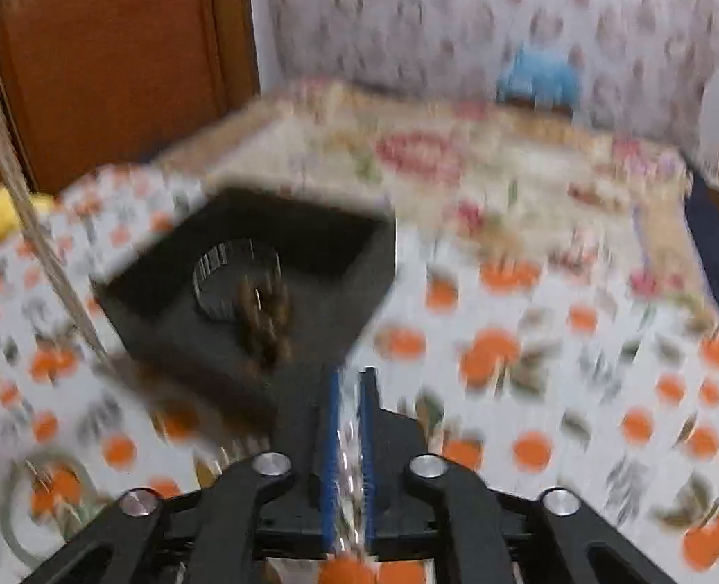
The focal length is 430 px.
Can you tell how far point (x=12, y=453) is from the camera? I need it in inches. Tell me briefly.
The camera is 7.3 inches from point (x=12, y=453).
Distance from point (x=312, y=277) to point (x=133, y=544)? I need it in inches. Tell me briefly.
Just about 9.2 inches.
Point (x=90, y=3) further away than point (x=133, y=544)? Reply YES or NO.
YES
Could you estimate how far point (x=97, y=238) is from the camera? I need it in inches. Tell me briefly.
About 13.3 inches.
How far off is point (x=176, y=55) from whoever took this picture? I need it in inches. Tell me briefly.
Somewhere near 40.2 inches.
